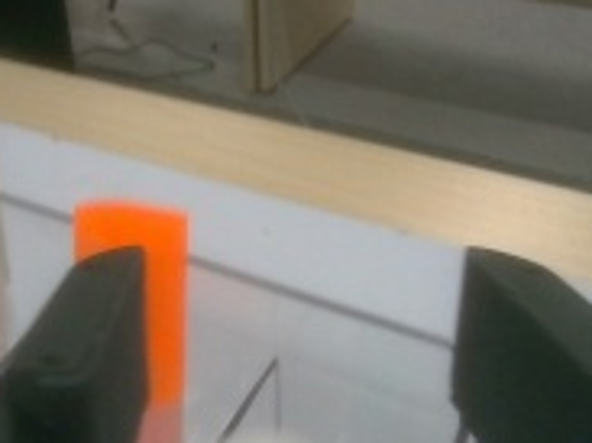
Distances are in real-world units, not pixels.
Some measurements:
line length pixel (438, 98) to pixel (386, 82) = 5.9 in
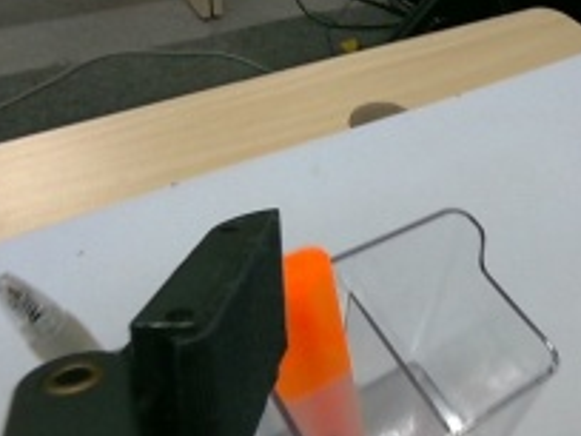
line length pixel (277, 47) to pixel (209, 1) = 8.4 in
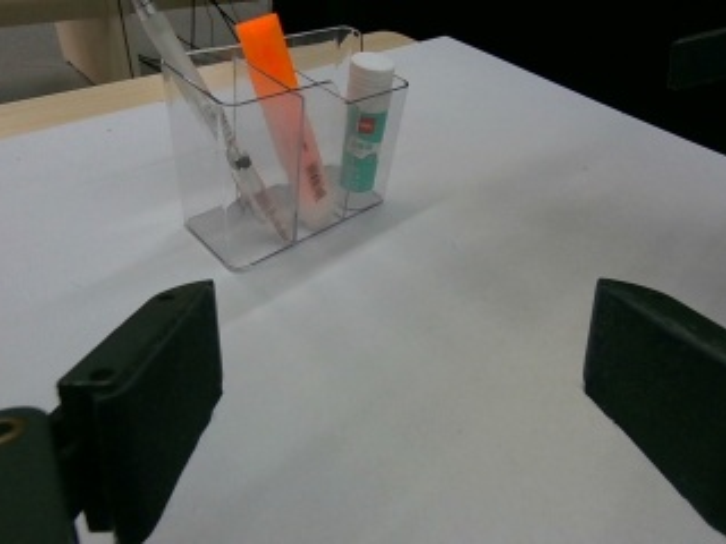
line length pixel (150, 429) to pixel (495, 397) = 7.8 in
